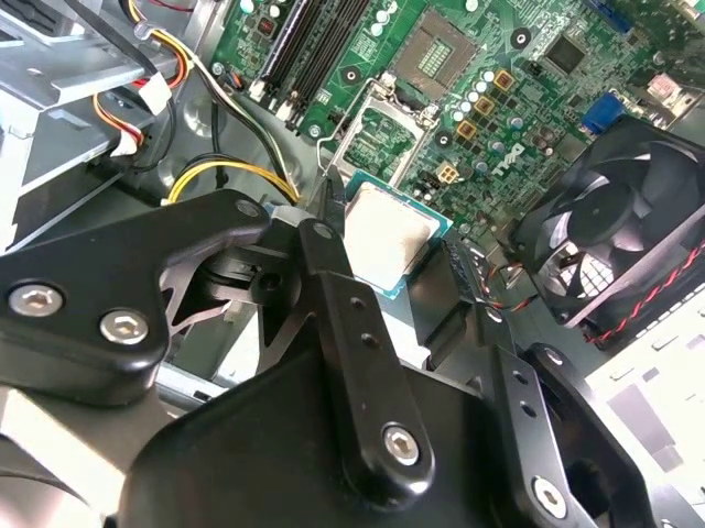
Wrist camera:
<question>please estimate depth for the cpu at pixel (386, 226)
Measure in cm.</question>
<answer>14.8 cm</answer>
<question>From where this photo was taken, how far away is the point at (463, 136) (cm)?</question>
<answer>29.0 cm</answer>
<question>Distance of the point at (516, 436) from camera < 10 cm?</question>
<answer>yes</answer>
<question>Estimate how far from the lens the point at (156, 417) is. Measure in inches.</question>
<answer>2.5 in</answer>
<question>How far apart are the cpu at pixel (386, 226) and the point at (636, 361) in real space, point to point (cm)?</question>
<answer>13.1 cm</answer>
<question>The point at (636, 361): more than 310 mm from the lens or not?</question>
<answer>no</answer>
